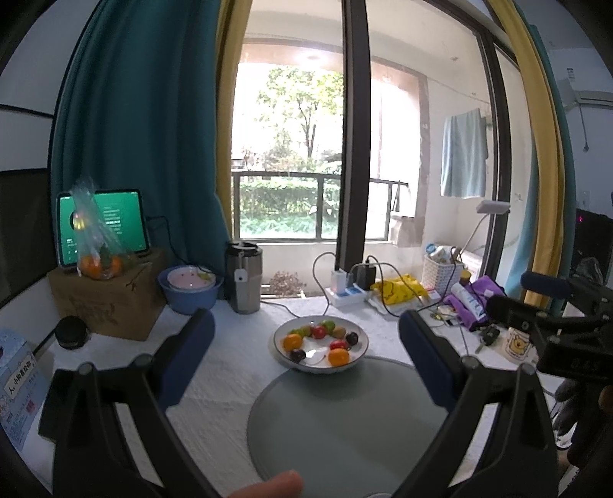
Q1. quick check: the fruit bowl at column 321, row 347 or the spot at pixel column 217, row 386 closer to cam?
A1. Should be the spot at pixel column 217, row 386.

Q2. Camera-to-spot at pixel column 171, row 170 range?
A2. Approximately 50.5 centimeters.

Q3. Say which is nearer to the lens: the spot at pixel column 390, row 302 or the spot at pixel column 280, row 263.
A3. Looks like the spot at pixel column 390, row 302.

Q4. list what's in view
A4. plate of fruit, curtains, window, cardboard box, lit screen, blue tub, power strip, cables, lamp, yellow packet, hanging towel, gripper

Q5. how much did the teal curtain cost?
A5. Can't tell the curtain's price from a photo.

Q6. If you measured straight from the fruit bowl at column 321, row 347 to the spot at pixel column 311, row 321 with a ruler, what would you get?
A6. Roughly 7.6 centimeters in a straight line.

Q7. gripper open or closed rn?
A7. open

